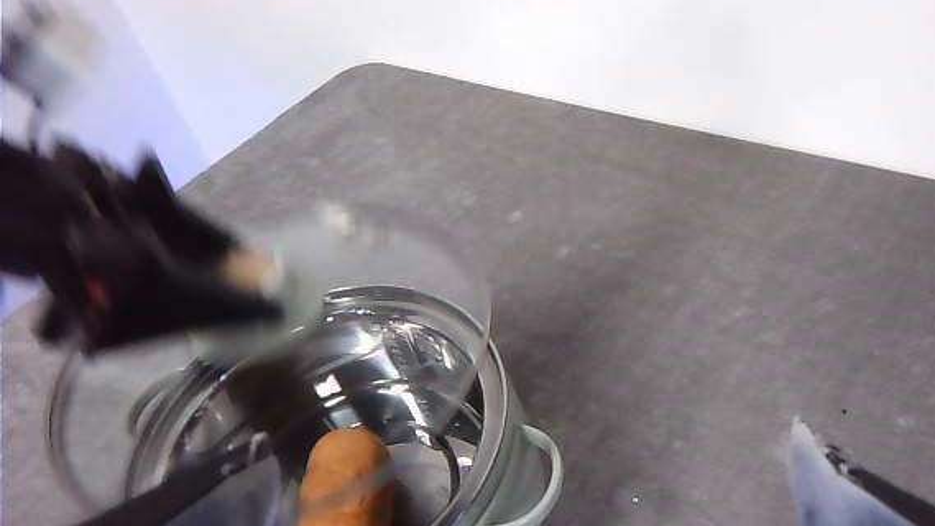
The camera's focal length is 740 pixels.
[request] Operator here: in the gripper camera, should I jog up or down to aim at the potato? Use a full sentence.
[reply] To point straight at the potato, the robot's hand shifts in its camera picture down.
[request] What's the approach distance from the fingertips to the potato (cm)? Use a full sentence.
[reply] The forward distance from the fingertips along the gripper's axis to the potato is 26.4 cm.
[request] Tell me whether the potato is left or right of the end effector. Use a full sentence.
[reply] In this image, the potato sits on the gripper's left.
